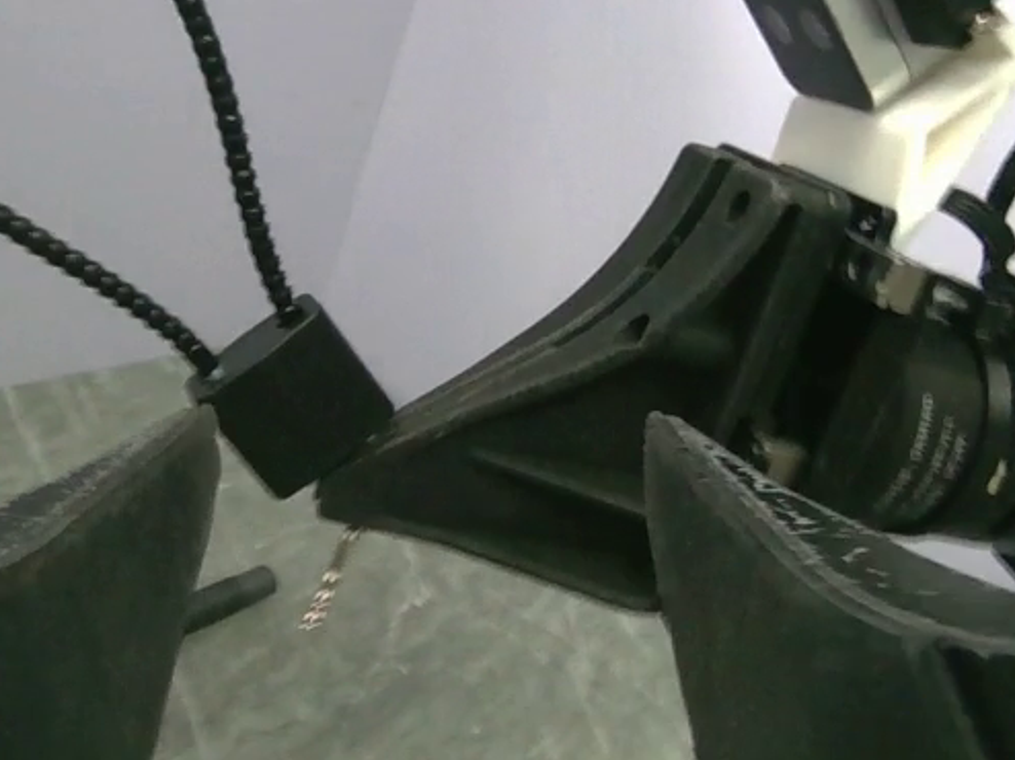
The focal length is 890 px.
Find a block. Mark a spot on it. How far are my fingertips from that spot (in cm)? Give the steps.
Where the fingertips would meet: pixel (427, 430), depth ~ 14.9 cm
Block: pixel (294, 395), depth ~ 18.7 cm
Ahead = object depth - fingertip depth = 18.7 - 14.9 = 3.8 cm
Right of the fingertips ~ -3.0 cm
Down from the fingertips ~ -0.3 cm
Straight-line distance = sqrt(ahead**2 + right**2 + down**2) = sqrt(3.8**2 + (-3.0)**2 + (-0.3)**2) = 4.9 cm
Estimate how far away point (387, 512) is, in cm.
19.9
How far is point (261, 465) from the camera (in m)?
0.189
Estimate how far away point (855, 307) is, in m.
0.178
